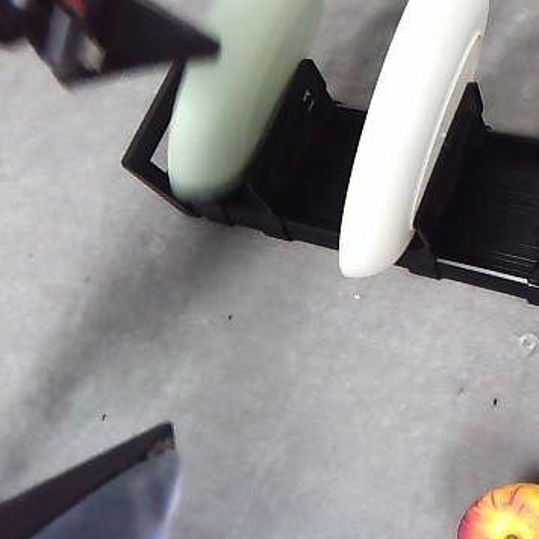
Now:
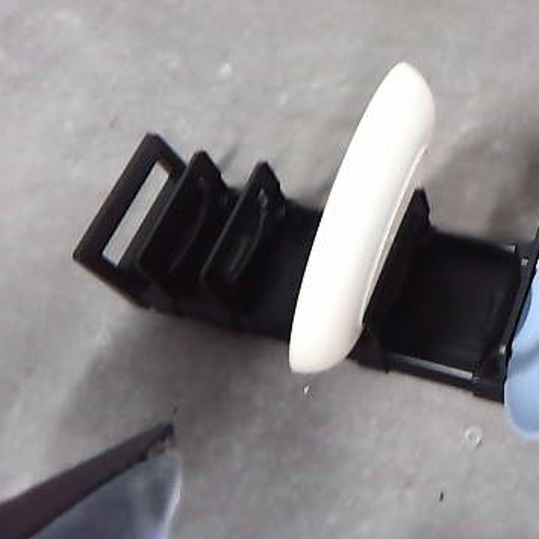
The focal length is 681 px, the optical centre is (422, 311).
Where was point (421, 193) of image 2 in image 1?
[474, 89]
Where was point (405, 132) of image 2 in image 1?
[458, 12]
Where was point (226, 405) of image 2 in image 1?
[279, 311]
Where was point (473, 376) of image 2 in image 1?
[528, 281]
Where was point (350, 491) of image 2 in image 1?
[403, 395]
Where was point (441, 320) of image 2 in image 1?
[495, 224]
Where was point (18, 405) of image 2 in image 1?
[80, 312]
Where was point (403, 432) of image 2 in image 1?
[456, 338]
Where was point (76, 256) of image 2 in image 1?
[126, 164]
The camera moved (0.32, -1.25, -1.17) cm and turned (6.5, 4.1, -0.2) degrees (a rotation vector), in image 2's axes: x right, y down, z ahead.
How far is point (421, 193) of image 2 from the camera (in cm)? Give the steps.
Match in image 1: (474, 89)
Lens distortion: small
Corrected for the turn = (474, 89) rotated by (-6.5, -4.1, 0.2) degrees = (425, 172)
Shift in y = 172 − 193 = -21 px
Pixels from centre = 172 − 311 = -139 px
Depth = (focal length × move down − pixels from centre × move ahead) / shift = (681 × (-1.25) − (-139) × (-1.17)) / (-21) = (-851.25 − 162.63) / (-21) = -1013.88 / (-21) = 48.3 cm
